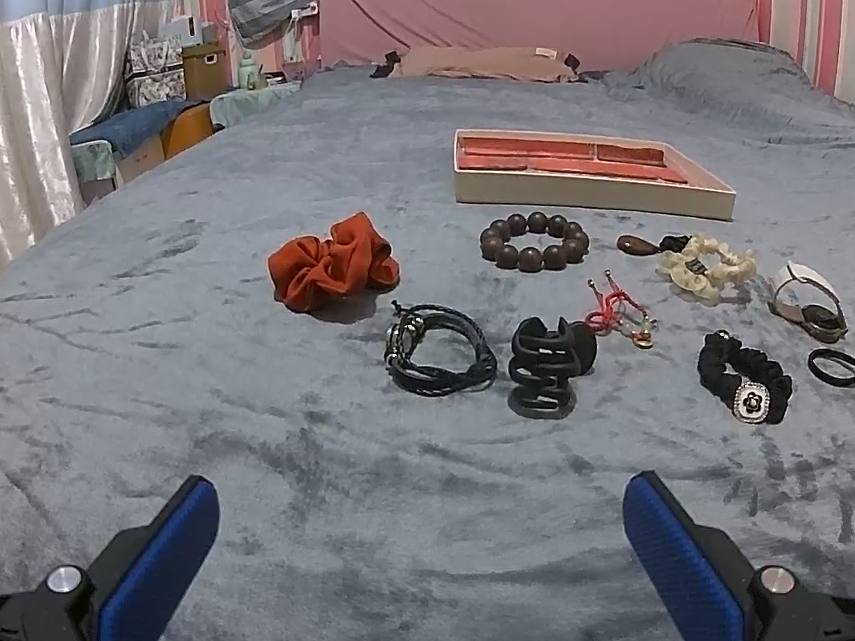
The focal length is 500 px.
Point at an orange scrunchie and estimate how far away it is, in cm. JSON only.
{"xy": [334, 270], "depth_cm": 32.1}
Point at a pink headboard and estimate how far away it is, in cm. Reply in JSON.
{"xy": [535, 8], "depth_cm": 169.8}
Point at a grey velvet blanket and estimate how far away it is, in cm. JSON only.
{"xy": [176, 445], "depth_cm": 23.0}
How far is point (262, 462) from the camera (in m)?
0.22
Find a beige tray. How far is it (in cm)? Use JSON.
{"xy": [592, 196], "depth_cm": 49.4}
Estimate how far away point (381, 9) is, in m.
1.77
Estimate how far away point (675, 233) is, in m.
0.45
